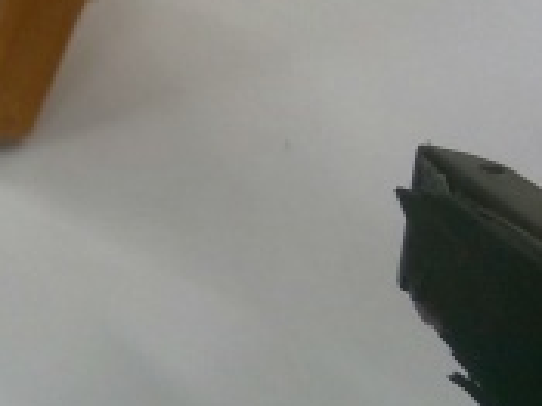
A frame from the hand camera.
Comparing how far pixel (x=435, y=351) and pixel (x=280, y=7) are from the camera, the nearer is pixel (x=435, y=351).
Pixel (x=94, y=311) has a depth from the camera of 17.2 cm.
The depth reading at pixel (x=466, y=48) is 24.7 cm.
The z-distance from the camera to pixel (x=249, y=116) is 21.6 cm.
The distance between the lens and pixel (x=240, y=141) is 21.0 cm.
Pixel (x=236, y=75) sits 22.6 cm from the camera.
